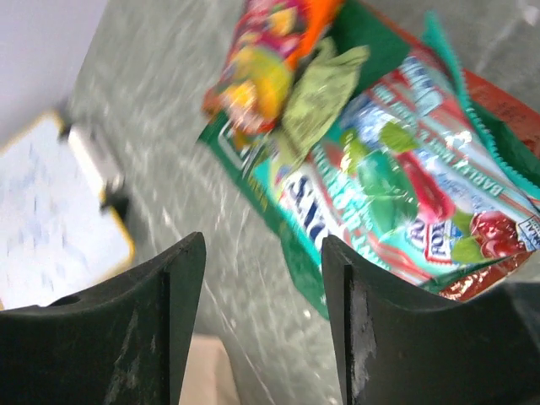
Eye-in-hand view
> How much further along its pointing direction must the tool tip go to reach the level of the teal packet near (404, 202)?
3.6cm
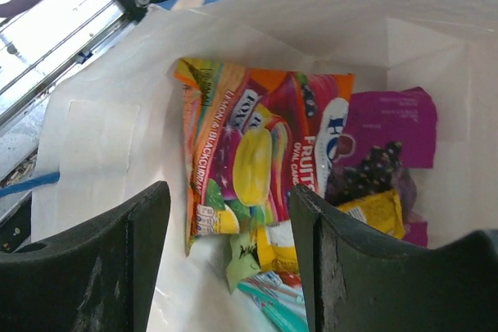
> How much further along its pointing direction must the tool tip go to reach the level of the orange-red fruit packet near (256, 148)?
5.6cm
